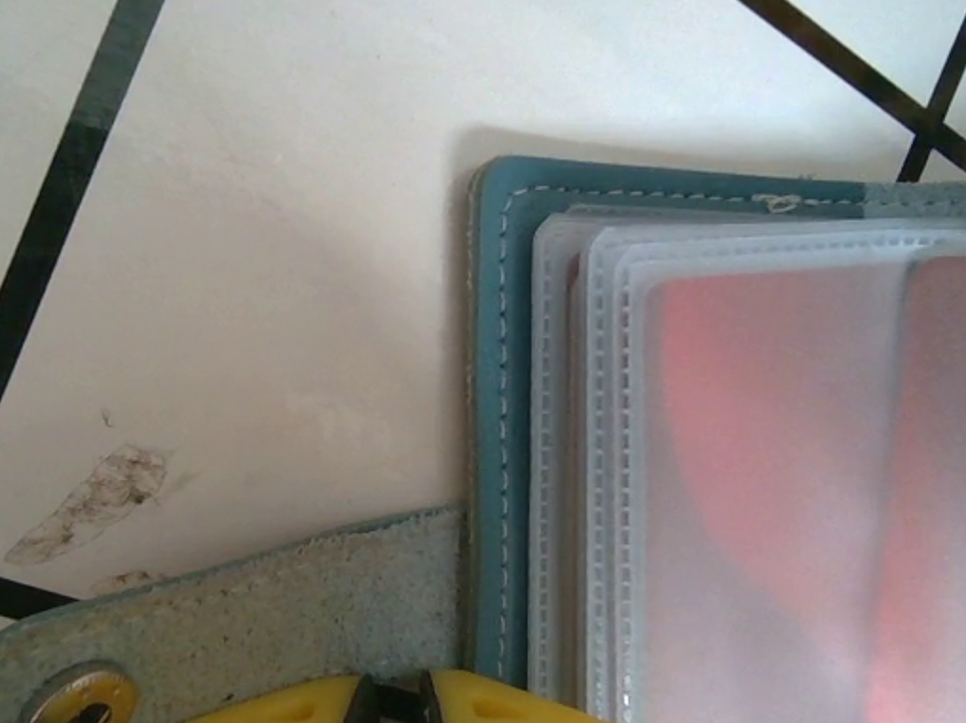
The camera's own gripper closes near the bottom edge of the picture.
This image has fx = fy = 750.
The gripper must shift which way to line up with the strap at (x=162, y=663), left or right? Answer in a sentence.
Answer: To reach the strap at (x=162, y=663), the hand has to go left.
